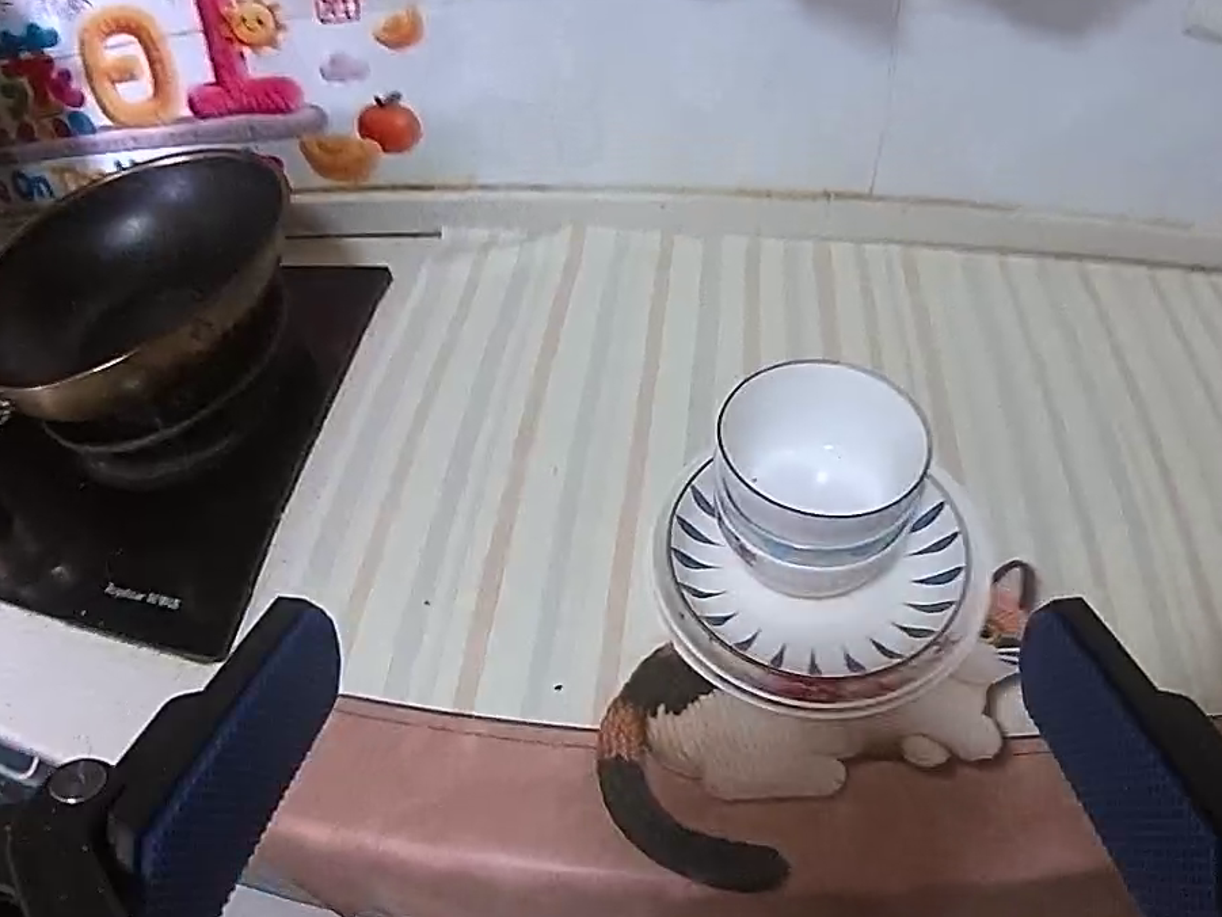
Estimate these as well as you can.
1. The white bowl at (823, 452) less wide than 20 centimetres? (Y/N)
Y
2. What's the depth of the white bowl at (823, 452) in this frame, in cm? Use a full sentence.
Along the camera's viewing axis, the white bowl at (823, 452) is 48.0 centimetres out.
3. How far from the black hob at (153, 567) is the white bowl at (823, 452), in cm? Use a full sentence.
The actual distance between the white bowl at (823, 452) and the black hob at (153, 567) is close to 46.9 centimetres.
